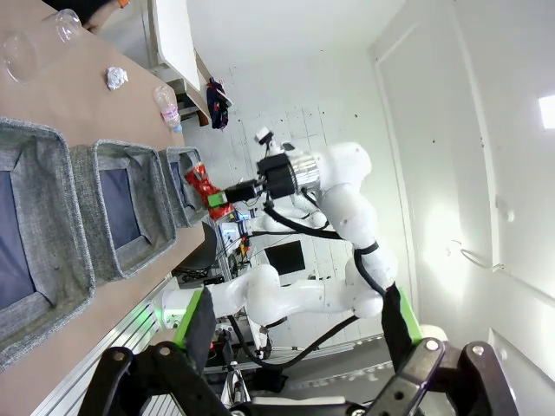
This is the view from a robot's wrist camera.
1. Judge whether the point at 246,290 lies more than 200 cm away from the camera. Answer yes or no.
no
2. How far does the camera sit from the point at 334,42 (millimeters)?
approx. 3090 mm
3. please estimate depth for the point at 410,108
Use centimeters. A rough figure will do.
approx. 283 cm
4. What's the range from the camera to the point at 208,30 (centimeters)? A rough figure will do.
approx. 256 cm
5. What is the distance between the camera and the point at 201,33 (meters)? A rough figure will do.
approx. 2.58 m
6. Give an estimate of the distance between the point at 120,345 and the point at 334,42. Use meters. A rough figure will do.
approx. 3.42 m
